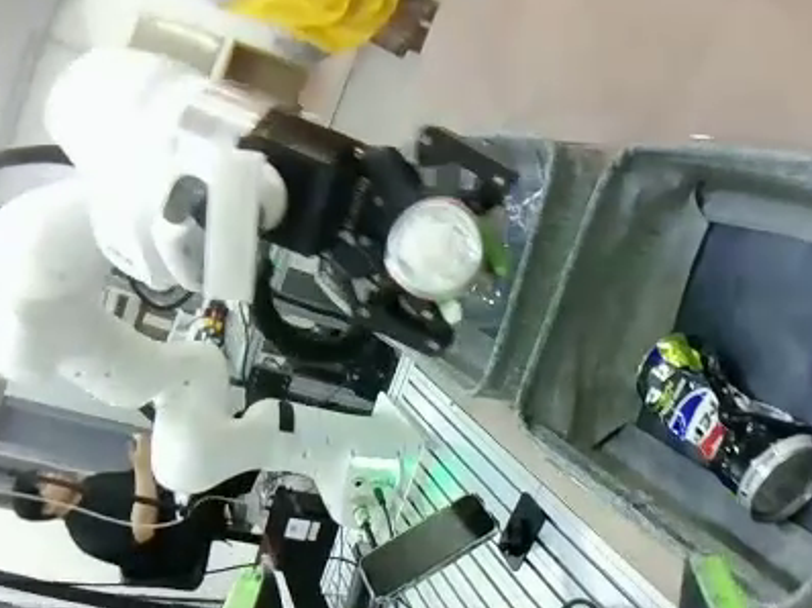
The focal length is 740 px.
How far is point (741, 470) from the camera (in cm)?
38.0
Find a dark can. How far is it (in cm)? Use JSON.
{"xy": [768, 456], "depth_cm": 36.7}
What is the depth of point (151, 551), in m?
2.819
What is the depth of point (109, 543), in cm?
276.1
